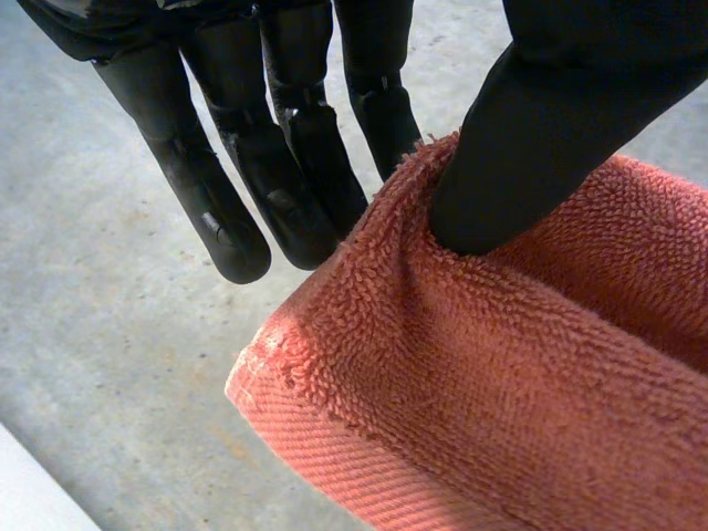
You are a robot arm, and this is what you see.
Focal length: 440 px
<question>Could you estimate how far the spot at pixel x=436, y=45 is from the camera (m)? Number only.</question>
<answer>0.947</answer>
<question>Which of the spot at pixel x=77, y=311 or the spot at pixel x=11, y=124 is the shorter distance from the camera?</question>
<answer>spot at pixel x=77, y=311</answer>
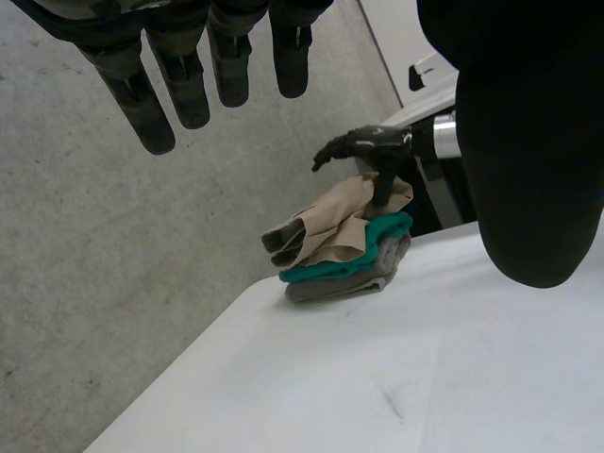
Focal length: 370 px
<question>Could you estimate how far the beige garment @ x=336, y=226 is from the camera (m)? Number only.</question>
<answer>0.552</answer>
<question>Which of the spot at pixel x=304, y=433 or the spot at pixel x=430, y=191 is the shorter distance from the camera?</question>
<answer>spot at pixel x=304, y=433</answer>
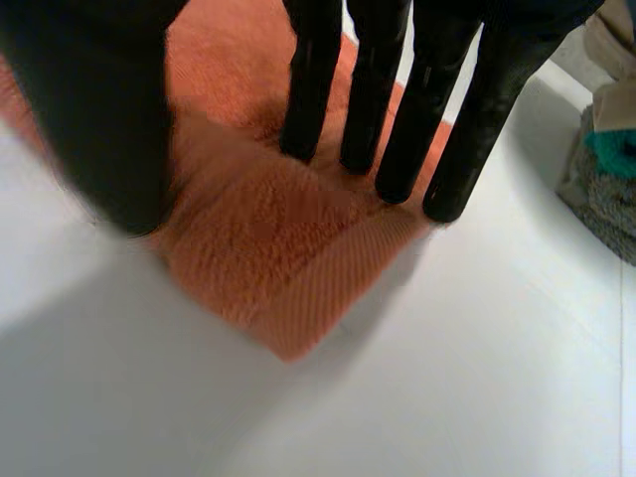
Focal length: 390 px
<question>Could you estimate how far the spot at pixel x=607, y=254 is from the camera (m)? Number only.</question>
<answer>0.259</answer>
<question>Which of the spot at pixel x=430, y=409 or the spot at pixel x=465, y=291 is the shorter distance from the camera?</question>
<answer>spot at pixel x=430, y=409</answer>
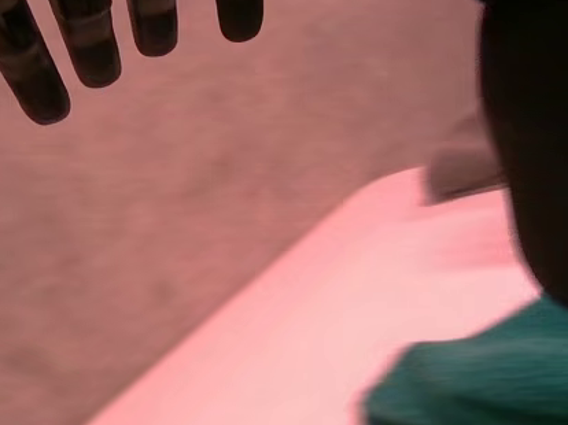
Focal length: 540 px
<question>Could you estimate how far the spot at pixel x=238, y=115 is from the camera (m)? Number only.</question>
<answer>0.818</answer>
